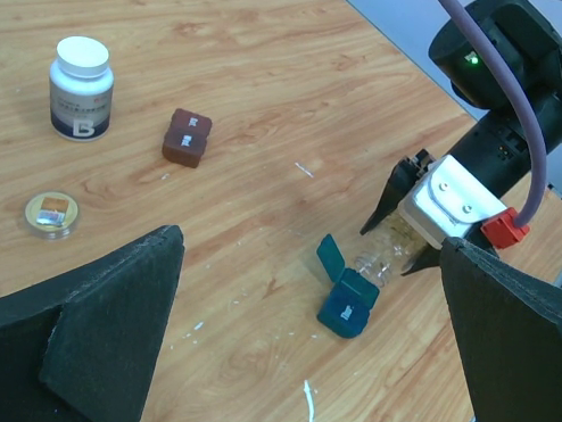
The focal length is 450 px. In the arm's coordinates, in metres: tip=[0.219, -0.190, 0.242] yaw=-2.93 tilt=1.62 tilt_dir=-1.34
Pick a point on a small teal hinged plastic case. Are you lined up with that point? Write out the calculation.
Small teal hinged plastic case: pixel (348, 304)
Where the gripper would land if lowered vertically: (187, 421)
Error right in the image: about 0.116 m
Error up in the image: about 0.104 m
Image right, in the arm's axes = (cos(yaw), sin(yaw)) = (cos(-2.93), sin(-2.93)) = (-0.978, -0.210)
Image up, in the arm's axes = (-sin(yaw), cos(yaw)) = (0.210, -0.978)
Move = error right * image right + error up * image up = 0.116 * (-0.978, -0.210) + 0.104 * (0.210, -0.978) = (-0.092, -0.126) m
Target = tip + move = (0.219, -0.190) + (-0.092, -0.126) = (0.127, -0.316) m
Length of the move = sqrt((-0.092)^2 + (-0.126)^2) = 0.156 m
Lined up (within 0.02 m)? 0.156 >= 0.02, so no
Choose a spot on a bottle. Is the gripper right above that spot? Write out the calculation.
Bottle: pixel (81, 74)
Where the gripper would land if lowered vertically: (187, 421)
Error right in the image: about -0.151 m
Error up in the image: about 0.223 m
Image right, in the arm's axes = (cos(yaw), sin(yaw)) = (cos(-2.93), sin(-2.93)) = (-0.978, -0.210)
Image up, in the arm's axes = (-sin(yaw), cos(yaw)) = (0.210, -0.978)
Move = error right * image right + error up * image up = -0.151 * (-0.978, -0.210) + 0.223 * (0.210, -0.978) = (0.195, -0.186) m
Target = tip + move = (0.219, -0.190) + (0.195, -0.186) = (0.414, -0.376) m
Length of the move = sqrt(0.195^2 + (-0.186)^2) = 0.269 m
Lined up (within 0.02 m)? 0.269 >= 0.02, so no
